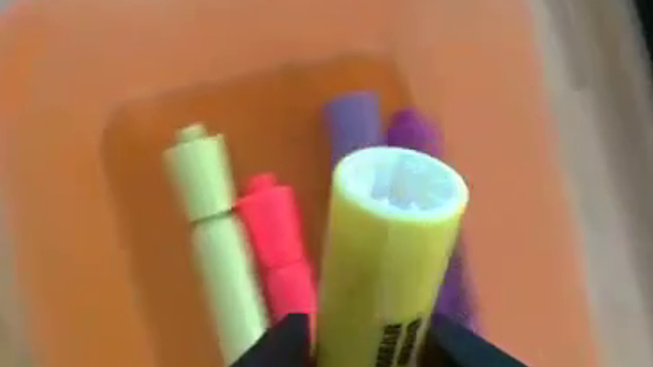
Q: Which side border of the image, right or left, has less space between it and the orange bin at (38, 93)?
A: Left.
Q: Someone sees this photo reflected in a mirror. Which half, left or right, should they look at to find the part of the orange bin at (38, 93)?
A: Right.
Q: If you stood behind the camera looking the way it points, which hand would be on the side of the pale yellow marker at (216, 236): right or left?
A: Left.
